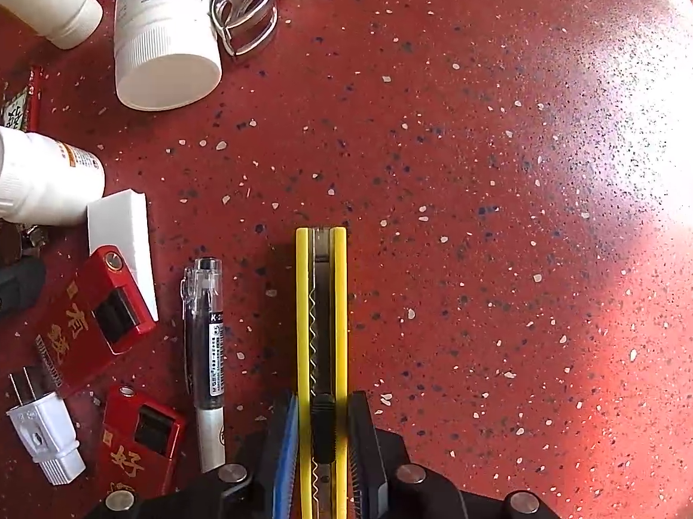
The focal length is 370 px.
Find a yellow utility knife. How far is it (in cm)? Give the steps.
Pixel: (320, 248)
Edge pixels: (298, 392), (347, 392)
Apparent size = 347 - 298 = 49 px
Actual size ≈ 1.6 cm
Depth = focal length × actual size / apparent size = 370 × 1.6 / 49 = 12.1 cm
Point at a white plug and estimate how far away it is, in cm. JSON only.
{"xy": [42, 421], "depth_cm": 12.5}
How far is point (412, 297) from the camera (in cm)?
13.6
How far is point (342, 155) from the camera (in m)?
0.13
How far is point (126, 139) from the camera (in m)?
0.14
